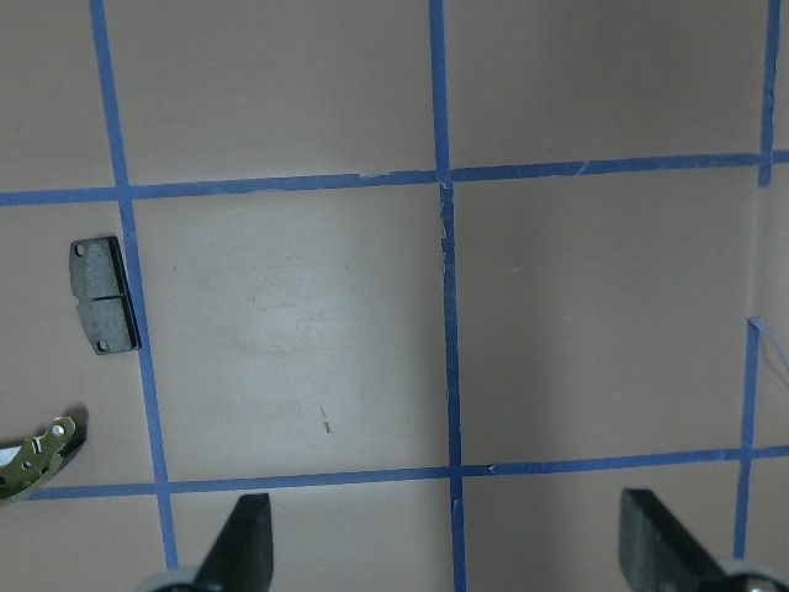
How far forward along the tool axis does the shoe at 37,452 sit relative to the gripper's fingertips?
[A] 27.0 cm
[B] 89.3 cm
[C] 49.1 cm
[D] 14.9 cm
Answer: [A]
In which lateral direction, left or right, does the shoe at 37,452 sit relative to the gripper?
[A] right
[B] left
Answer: [B]
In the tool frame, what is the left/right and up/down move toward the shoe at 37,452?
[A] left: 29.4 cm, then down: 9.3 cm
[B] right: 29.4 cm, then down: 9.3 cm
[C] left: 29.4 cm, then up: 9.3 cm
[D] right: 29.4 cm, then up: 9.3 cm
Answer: [A]
